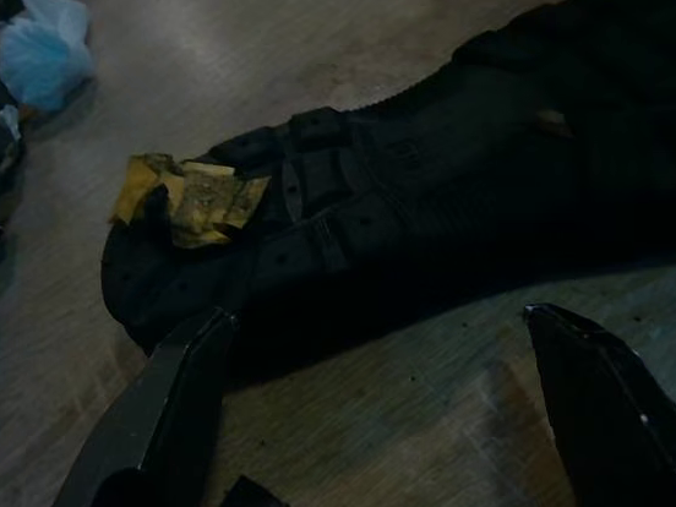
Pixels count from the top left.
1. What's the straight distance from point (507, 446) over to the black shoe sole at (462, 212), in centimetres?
Around 5.7 cm
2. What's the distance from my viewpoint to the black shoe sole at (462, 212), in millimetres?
Around 130 mm
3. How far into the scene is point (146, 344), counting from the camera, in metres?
Around 0.134 m
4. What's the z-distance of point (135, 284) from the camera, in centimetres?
Around 13.8 cm
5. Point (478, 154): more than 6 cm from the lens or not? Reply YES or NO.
YES
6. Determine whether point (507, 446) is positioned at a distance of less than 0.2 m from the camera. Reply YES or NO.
YES
